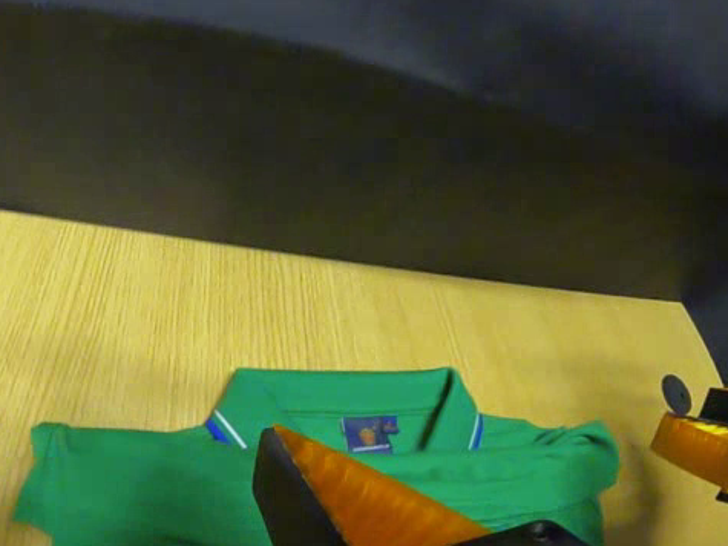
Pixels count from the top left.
Question: Need depth of the spot at <75, 78> from the camera.
Answer: Approx. 0.214 m.

Question: Given the spot at <48, 115> and the spot at <383, 140>, return the one closer to the camera.
Answer: The spot at <48, 115>.

Question: Quick one: the spot at <414, 181> or the spot at <505, 13>, which is farther out from the camera?
Answer: The spot at <414, 181>.

Question: At what distance from the camera does the spot at <399, 155> appear?
Answer: Approx. 0.316 m.

Question: Is the spot at <149, 236> nearer than 0.6 m to the camera or not?
Answer: Yes.

Question: Give an estimate of the distance between the spot at <149, 236> and the spot at <505, 13>.
Answer: Approx. 0.293 m.

